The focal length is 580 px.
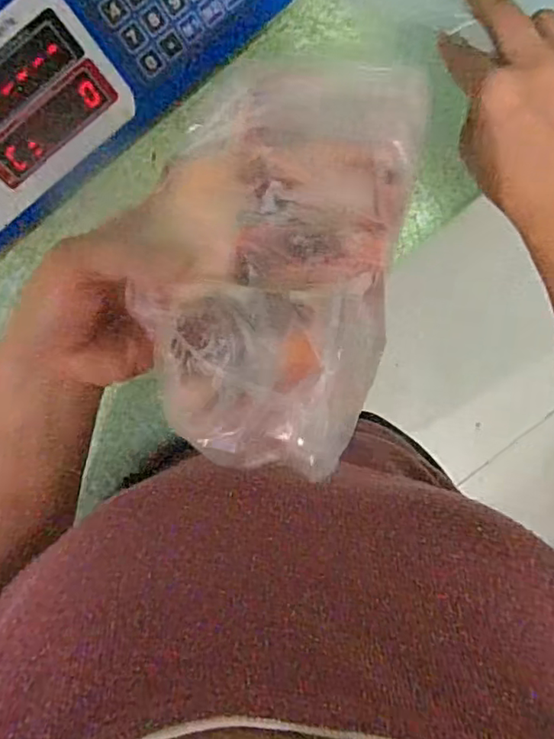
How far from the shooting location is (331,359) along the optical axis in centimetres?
21.2

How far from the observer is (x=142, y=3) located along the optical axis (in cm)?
38.1

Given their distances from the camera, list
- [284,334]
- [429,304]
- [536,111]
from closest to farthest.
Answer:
[284,334]
[536,111]
[429,304]

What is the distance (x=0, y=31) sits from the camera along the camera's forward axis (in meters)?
0.357

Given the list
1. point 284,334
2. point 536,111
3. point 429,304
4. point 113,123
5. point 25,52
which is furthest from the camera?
point 429,304

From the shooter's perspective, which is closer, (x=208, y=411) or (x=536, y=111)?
(x=208, y=411)

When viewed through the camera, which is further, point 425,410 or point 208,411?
point 425,410

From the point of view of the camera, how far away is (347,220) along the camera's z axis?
225 mm

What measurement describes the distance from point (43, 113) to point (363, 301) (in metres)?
0.297

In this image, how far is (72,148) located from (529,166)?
0.301 meters

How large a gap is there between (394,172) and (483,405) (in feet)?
3.495

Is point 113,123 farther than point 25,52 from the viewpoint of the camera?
Yes

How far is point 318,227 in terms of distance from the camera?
0.227 m

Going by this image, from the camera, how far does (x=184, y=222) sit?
25.5 centimetres

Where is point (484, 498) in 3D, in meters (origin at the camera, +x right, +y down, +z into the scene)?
(0.433, 0.269, 1.212)

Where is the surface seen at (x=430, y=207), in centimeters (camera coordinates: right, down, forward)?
(11.5, -12.1, 43.4)

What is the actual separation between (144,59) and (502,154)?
251 millimetres

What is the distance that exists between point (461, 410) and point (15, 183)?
103.3cm

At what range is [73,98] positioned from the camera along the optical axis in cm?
39.4

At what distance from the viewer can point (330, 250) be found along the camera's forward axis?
0.224 meters

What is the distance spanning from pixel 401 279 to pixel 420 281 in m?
0.038

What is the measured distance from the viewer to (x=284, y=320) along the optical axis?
215mm

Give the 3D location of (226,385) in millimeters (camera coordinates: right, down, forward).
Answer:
(-19, 6, 221)
